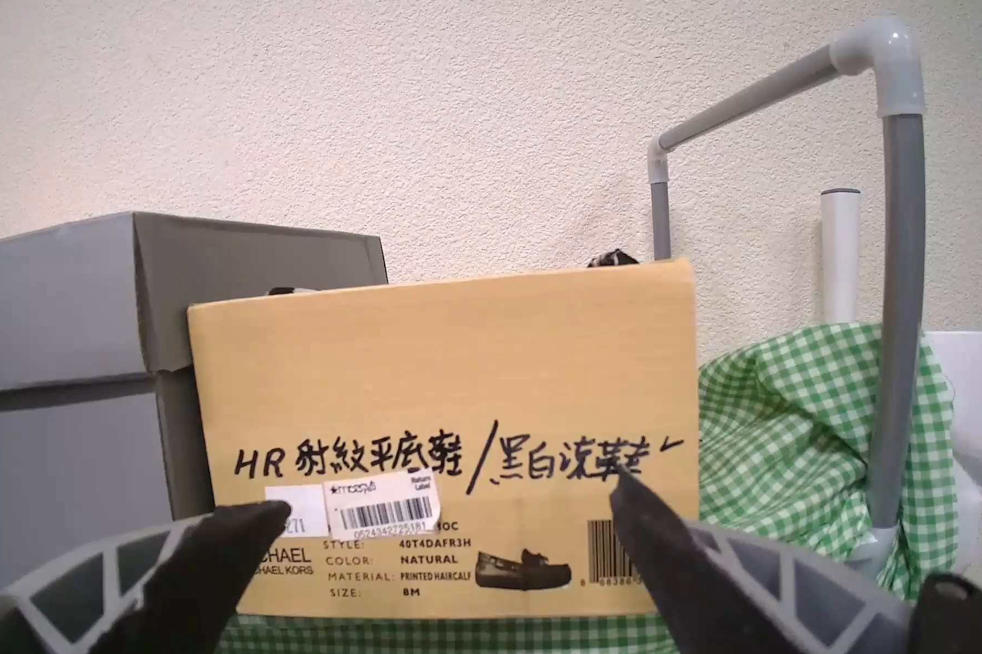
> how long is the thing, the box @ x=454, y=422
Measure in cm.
13.7cm
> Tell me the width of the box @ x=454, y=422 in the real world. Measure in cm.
9.6cm
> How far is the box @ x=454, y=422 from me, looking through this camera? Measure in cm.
14.4cm
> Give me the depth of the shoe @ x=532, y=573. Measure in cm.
14.8cm
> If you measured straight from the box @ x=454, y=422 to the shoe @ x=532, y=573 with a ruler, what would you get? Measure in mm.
49mm
